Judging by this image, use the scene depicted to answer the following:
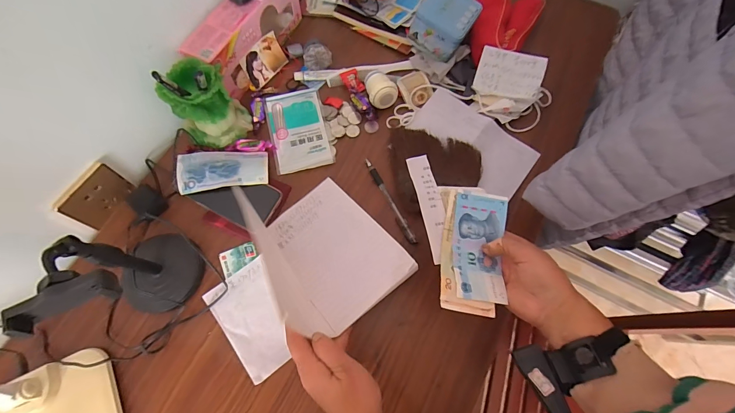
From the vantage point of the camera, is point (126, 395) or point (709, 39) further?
point (126, 395)

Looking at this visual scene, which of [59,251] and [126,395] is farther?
[126,395]

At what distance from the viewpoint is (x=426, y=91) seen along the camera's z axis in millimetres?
591

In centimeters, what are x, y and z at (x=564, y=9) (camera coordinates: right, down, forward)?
(37.1, -37.2, 63.7)

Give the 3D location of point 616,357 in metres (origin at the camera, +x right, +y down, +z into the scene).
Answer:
(0.230, 0.139, 0.311)

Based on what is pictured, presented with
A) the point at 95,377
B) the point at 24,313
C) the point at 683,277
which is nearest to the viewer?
the point at 24,313

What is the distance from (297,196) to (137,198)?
24.2cm

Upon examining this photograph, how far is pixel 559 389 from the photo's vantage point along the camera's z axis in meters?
0.34

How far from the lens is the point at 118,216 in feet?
1.73

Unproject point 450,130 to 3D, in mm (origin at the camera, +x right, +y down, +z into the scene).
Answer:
(136, -124, 553)

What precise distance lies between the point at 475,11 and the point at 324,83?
281mm

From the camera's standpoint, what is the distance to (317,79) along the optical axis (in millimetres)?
610

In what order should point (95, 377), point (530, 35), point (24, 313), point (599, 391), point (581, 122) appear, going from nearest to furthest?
point (24, 313)
point (599, 391)
point (95, 377)
point (581, 122)
point (530, 35)

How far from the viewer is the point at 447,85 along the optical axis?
59.8 cm

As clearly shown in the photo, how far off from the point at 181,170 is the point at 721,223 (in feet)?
3.14

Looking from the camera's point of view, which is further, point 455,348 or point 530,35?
point 530,35

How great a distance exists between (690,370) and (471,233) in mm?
1321

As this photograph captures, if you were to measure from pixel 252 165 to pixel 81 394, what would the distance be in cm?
36.9

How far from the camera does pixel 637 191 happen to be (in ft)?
1.10

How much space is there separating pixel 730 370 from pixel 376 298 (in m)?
1.56

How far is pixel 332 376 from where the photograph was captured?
1.132ft

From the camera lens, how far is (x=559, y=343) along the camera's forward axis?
0.36 meters

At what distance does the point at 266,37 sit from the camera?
58.1cm
